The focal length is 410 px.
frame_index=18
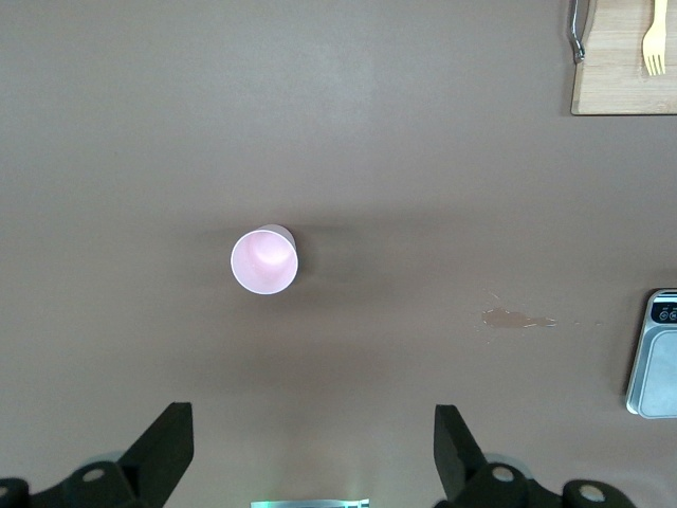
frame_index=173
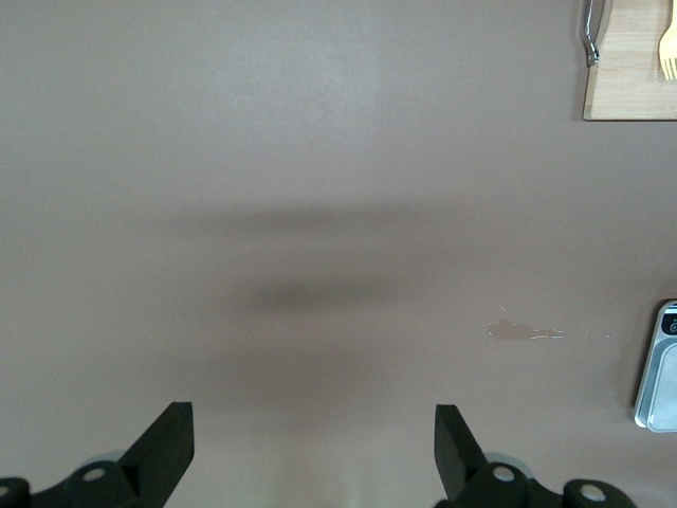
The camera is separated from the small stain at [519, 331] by 569 mm.
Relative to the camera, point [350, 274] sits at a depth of 531 mm.
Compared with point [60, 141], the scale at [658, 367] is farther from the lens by 101 mm.
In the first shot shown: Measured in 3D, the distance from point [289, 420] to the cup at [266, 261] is 258 mm.
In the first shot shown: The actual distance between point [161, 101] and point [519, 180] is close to 461 mm.
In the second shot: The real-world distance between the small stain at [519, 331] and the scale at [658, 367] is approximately 198 mm.
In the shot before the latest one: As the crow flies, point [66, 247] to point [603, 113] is 711 mm.
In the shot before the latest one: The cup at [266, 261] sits 546 mm from the camera.
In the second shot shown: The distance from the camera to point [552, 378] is 595 mm.
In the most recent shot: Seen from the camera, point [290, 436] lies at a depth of 598 mm.
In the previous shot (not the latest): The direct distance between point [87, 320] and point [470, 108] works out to 585 mm.
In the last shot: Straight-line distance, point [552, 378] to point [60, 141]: 713 mm.
